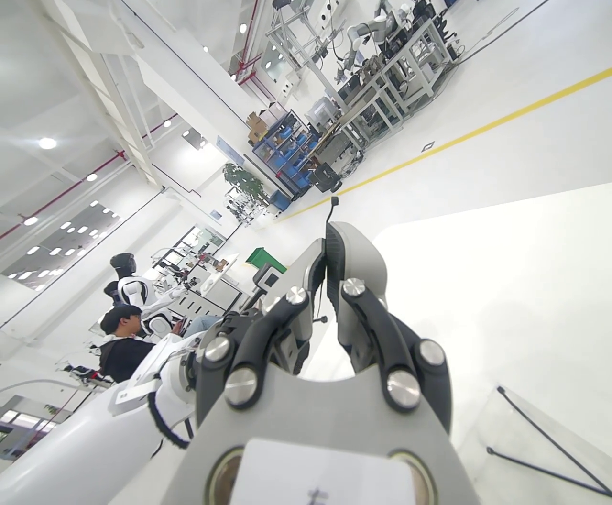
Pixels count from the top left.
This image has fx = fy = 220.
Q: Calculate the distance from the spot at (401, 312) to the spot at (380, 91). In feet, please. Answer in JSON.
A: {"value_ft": 12.5}
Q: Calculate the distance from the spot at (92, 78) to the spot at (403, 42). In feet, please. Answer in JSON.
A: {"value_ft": 17.8}
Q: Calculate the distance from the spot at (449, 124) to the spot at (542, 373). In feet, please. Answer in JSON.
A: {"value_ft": 8.7}
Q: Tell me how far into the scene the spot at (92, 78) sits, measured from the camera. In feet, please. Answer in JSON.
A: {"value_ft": 12.6}
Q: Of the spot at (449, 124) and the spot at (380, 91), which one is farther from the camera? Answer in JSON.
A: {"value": "spot at (380, 91)"}
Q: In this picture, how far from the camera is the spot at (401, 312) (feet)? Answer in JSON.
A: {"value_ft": 1.2}
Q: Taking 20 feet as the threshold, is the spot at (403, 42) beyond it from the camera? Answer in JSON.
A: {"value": false}
